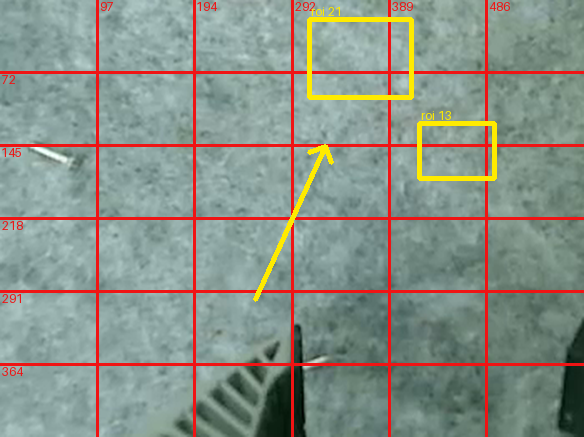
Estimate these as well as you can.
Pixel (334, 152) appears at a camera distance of 0.126 metres.
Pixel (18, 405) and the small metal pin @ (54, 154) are 0.042 metres apart.
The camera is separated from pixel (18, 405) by 0.131 metres.
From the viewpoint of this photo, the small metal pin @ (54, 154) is 0.129 metres away.
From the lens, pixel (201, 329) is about 0.128 metres away.
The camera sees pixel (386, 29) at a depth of 0.125 metres.
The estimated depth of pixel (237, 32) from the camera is 0.126 metres.
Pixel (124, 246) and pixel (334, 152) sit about 0.038 metres from each other.
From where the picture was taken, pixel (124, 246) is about 0.129 metres away.
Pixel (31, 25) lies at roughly 0.128 metres from the camera.
